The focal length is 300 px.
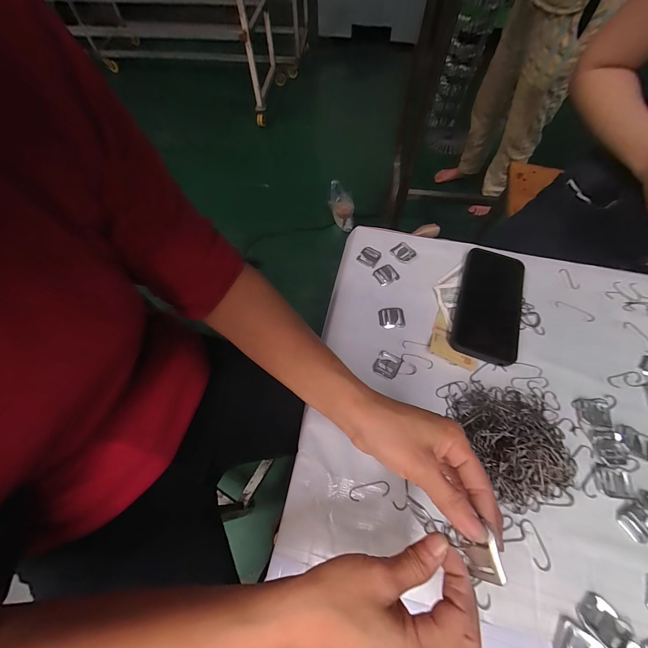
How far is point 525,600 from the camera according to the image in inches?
10.80

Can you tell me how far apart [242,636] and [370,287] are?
36.3 cm

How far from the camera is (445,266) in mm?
437

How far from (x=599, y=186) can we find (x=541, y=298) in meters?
0.293

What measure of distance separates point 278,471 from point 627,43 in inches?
48.64

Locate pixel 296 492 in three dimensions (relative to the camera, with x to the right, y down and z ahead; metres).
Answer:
(-0.029, 0.180, 0.316)

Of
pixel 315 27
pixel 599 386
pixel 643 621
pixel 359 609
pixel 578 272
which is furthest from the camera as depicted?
pixel 315 27

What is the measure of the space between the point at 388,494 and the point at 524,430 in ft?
0.507

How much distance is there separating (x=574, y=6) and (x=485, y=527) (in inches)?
66.78

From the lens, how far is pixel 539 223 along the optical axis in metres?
0.616

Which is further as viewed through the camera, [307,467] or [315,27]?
[315,27]

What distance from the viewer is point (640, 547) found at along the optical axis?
0.293 m

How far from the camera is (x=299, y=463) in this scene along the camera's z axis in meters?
0.328

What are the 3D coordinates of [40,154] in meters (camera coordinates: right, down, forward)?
(-0.136, -0.081, 0.142)

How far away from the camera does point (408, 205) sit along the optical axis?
126.1cm

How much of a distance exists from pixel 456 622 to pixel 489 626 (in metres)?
0.156

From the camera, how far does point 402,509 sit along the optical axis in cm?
30.6

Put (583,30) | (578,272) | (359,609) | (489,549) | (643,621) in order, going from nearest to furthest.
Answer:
(359,609) < (489,549) < (643,621) < (578,272) < (583,30)

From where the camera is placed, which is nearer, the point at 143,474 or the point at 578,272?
the point at 143,474

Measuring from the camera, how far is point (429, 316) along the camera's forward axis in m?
0.403

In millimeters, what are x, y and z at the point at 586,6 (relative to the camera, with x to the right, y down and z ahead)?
(906, -1094, 1017)

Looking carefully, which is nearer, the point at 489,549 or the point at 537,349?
the point at 489,549

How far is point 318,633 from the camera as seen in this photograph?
0.164 m
